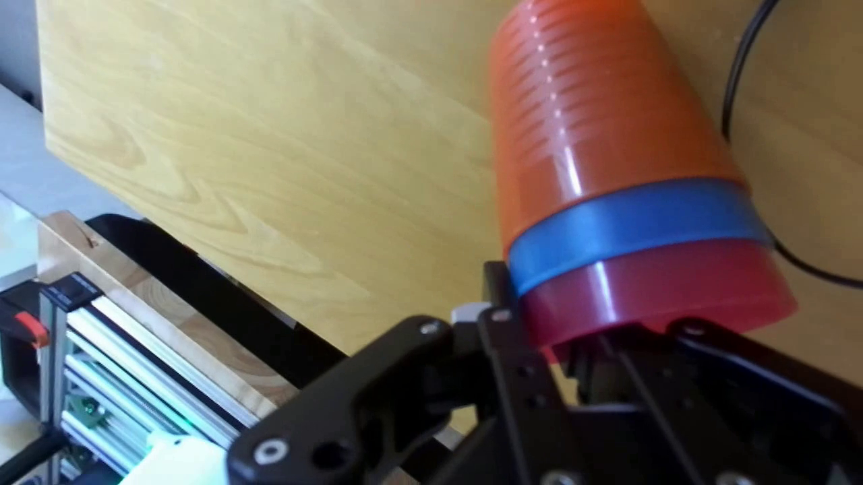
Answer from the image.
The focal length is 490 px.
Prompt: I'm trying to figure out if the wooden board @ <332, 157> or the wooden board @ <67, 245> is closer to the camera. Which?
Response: the wooden board @ <332, 157>

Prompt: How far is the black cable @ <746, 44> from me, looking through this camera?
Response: approx. 181 mm

